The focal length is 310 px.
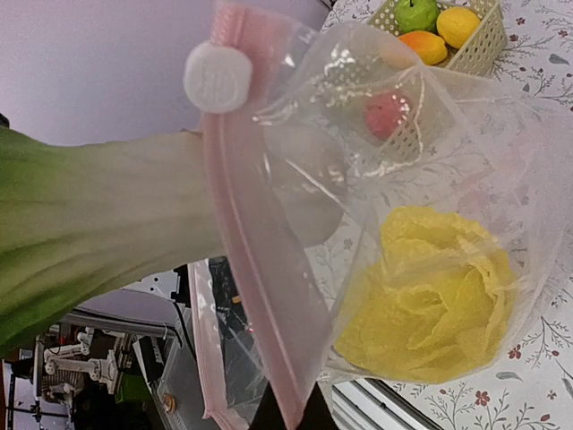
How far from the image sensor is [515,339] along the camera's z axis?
241mm

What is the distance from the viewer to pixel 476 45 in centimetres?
29.8

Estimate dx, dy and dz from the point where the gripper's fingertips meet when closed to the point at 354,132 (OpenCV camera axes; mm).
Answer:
(85, -157, 284)

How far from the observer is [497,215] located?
285 mm

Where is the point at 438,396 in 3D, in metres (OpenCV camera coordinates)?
(0.176, 0.214, 0.283)

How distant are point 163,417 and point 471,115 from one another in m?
1.03

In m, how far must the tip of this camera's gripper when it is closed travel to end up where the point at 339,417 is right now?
0.36

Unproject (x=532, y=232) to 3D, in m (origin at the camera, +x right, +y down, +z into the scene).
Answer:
(0.267, 0.021, 0.260)

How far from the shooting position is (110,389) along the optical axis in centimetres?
103.2

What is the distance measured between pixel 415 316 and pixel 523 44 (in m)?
0.41

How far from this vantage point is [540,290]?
0.24 metres

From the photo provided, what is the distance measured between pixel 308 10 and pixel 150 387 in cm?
121.6

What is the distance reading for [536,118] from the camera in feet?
0.93

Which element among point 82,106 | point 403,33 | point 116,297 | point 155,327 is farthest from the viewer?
point 155,327

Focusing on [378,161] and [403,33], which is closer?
[378,161]

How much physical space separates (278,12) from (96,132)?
20.99 inches

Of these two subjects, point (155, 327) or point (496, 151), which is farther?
point (155, 327)

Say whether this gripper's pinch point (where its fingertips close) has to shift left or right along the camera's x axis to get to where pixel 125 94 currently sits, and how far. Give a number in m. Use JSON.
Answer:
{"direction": "left", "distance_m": 0.341}

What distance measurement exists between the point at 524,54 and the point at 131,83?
2.322ft

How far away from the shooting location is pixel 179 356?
2.371ft

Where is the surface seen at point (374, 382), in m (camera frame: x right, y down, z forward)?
(0.113, 0.222, 0.347)

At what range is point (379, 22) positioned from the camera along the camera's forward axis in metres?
0.43

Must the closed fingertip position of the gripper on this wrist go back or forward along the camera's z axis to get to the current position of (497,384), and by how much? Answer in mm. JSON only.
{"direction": "forward", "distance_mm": 146}

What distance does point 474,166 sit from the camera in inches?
12.56

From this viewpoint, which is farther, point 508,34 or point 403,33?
point 403,33

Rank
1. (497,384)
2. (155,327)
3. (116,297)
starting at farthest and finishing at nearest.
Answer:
1. (155,327)
2. (116,297)
3. (497,384)

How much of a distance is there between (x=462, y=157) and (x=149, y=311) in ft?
2.52
